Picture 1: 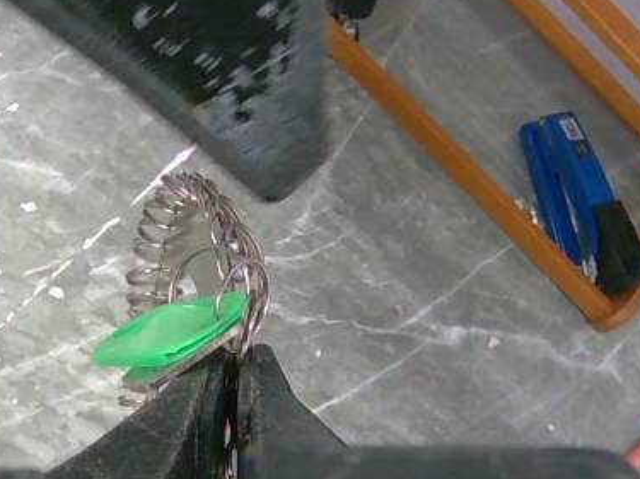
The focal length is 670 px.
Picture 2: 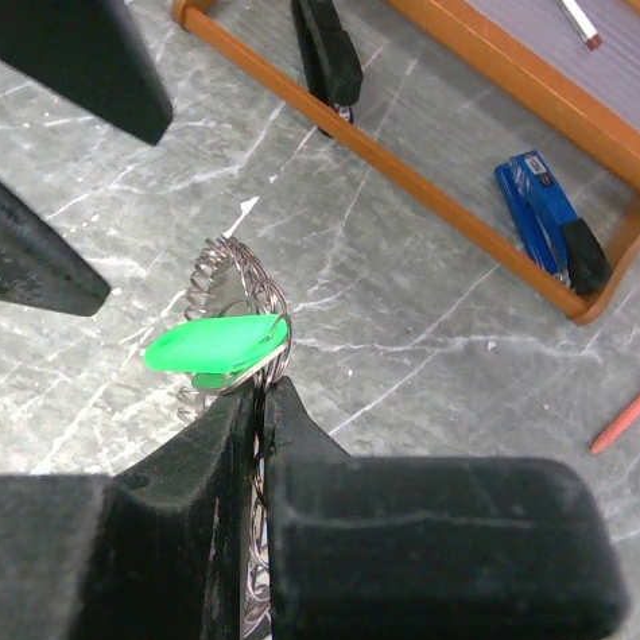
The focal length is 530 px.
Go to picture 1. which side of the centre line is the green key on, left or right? left
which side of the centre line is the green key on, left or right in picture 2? left
